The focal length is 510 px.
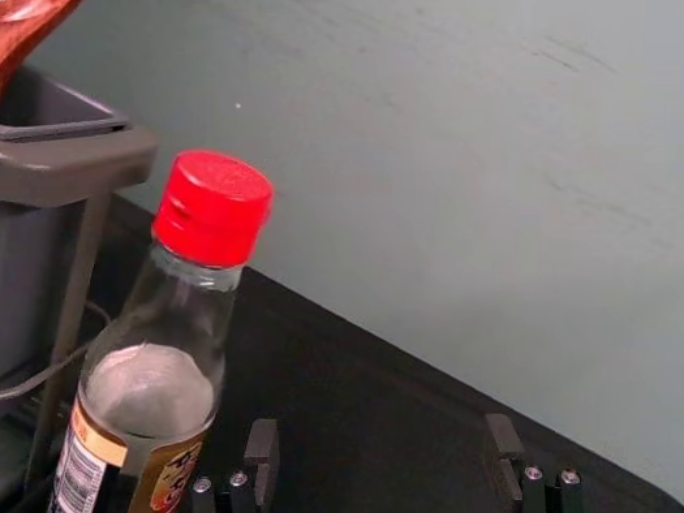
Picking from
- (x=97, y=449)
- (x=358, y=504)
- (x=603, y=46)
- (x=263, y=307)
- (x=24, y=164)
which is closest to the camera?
(x=24, y=164)

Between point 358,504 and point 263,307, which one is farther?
point 263,307

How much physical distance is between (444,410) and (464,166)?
0.382 meters

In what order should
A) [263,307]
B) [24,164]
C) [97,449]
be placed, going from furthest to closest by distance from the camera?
[263,307] → [97,449] → [24,164]

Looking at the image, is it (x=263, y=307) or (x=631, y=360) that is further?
(x=631, y=360)

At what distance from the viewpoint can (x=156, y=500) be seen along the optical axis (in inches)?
7.25

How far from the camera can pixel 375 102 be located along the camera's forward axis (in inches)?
26.60

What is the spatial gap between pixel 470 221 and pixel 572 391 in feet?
0.972

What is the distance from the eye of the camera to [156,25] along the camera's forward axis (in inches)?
28.25

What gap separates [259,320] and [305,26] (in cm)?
44.5

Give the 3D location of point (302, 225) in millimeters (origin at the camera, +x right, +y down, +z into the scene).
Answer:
(-58, -46, 768)

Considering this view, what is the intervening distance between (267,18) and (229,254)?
2.035 ft

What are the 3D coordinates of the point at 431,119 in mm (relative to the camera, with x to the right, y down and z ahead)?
(117, -180, 665)

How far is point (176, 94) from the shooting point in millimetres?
747

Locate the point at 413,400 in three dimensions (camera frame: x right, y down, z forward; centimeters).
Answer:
(5.3, 10.7, 38.3)

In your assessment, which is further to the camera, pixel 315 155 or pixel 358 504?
pixel 315 155

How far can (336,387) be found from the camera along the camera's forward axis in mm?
363

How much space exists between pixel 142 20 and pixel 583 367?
802mm

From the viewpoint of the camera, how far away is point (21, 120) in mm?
183

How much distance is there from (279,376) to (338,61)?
0.468 metres

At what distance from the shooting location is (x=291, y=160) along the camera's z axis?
0.736m

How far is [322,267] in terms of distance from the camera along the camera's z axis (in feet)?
2.575

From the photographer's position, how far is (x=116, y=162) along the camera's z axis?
15.2 centimetres
